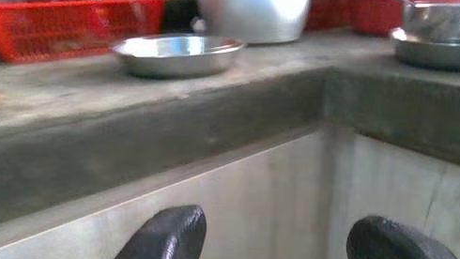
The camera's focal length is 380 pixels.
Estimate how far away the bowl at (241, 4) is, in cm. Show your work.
Physical size ≈ 20.5 cm
Opposite edges: (199, 4), (309, 4)
Apparent size = 309 - 199 = 110 px
Depth = focal length × physical size / apparent size = 380 × 20.5 / 110 = 70.8 cm
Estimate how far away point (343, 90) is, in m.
0.522
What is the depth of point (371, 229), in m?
0.095
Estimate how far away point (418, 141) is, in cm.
46.1
